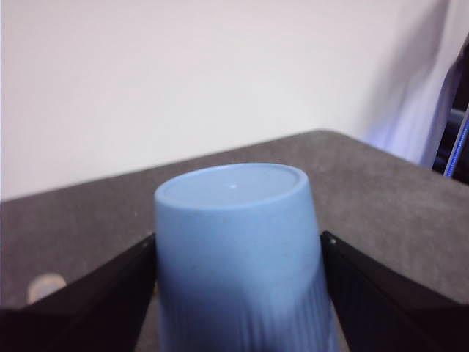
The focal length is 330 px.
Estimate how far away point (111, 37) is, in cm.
51.7
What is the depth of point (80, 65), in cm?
51.1
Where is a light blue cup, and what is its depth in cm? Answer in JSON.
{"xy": [242, 281], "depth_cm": 9.7}
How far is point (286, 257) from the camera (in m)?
0.102
